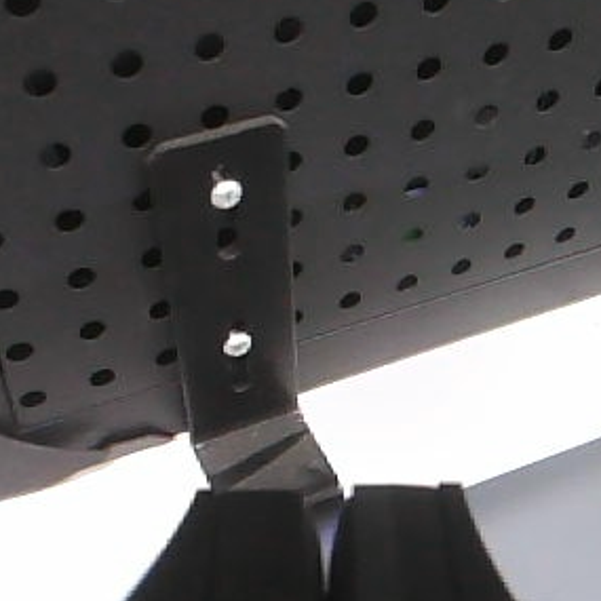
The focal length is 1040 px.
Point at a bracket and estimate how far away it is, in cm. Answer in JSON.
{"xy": [220, 203], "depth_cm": 21.9}
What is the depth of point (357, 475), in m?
0.278
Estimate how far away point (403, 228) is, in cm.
25.3
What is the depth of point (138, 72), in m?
0.196
